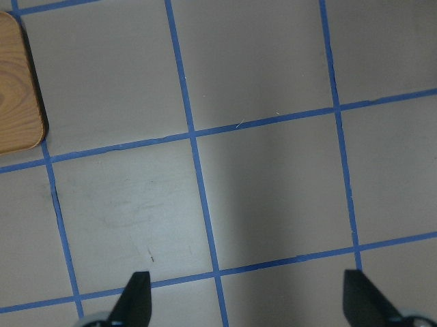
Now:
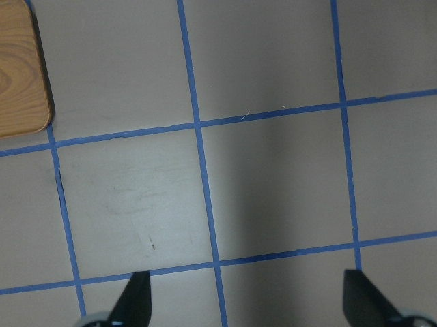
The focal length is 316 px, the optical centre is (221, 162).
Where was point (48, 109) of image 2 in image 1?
[42, 125]
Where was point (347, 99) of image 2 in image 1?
[340, 104]
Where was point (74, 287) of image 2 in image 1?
[73, 302]
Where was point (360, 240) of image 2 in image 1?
[360, 243]
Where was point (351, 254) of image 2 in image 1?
[352, 258]
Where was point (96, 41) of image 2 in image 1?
[88, 55]
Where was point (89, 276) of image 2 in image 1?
[88, 291]
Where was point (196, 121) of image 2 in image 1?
[190, 131]
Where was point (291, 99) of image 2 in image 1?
[284, 106]
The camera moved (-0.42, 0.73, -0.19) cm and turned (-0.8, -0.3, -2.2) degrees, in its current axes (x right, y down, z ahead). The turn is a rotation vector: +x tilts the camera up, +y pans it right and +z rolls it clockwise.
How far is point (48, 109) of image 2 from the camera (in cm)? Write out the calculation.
In image 1: (42, 125)
Lens distortion: small
With the camera's turn undone = (42, 125) rotated by (0.8, 0.3, 2.2) degrees = (45, 114)
Parallax in y = 114 − 109 = 5 px, too small to triangulate
Depth by eye ≈ 50.8 cm
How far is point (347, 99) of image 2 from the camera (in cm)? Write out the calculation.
In image 1: (340, 104)
Lens distortion: small
With the camera's turn undone = (340, 104) rotated by (0.8, 0.3, 2.2) degrees = (344, 104)
Parallax in y = 104 − 99 = 5 px, too small to triangulate
Depth by eye ≈ 51.6 cm
